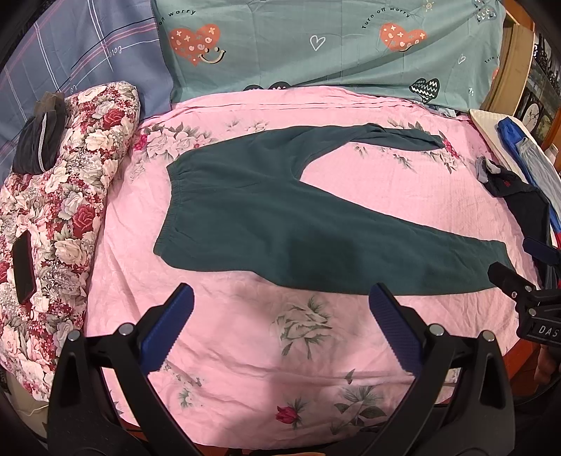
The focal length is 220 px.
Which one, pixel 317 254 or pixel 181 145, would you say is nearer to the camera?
pixel 317 254

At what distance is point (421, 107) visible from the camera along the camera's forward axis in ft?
1.87

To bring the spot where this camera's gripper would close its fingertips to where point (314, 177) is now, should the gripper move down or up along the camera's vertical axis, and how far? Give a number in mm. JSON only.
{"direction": "up", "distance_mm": 124}

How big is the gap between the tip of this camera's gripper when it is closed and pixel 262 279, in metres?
0.18

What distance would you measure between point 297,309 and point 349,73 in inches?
25.53

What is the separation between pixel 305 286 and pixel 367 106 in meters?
0.55

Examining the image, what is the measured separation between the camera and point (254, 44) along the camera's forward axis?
1.450ft

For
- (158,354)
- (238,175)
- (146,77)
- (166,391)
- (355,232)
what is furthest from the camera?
(146,77)

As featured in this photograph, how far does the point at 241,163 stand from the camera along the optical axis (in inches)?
16.03

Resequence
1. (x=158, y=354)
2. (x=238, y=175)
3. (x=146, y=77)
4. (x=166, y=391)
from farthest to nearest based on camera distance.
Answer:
(x=146, y=77)
(x=238, y=175)
(x=166, y=391)
(x=158, y=354)

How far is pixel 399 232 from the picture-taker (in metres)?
0.33

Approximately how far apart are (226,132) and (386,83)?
53.5 cm

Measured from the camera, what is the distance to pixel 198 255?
0.32 meters

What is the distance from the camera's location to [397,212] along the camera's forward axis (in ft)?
1.18

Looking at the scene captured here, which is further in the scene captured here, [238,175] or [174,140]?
[174,140]

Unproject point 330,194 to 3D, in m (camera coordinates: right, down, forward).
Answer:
(0.087, -0.051, 0.370)

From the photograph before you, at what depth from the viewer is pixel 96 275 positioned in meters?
0.31

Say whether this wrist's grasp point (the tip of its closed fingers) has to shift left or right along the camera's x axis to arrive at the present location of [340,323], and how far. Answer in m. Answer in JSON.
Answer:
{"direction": "right", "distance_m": 0.081}

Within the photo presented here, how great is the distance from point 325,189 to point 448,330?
1.083 feet

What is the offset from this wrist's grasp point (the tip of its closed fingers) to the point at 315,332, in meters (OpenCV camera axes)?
(0.046, 0.107, 0.128)

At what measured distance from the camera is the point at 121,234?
1.138 feet

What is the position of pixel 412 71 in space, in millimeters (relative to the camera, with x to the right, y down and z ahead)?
(435, -504, 485)

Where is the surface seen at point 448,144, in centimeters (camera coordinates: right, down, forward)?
(51.8, -24.7, 48.9)

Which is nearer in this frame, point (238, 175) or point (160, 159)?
point (238, 175)

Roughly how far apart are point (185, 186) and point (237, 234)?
5.98 inches

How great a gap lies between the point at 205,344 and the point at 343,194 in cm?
33.4

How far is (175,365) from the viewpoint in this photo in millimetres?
228
